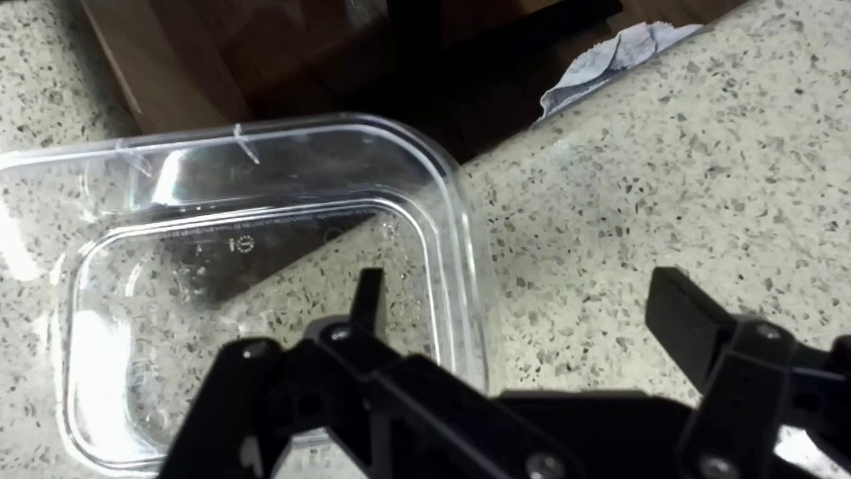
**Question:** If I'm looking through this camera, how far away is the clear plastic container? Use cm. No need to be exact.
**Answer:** 22

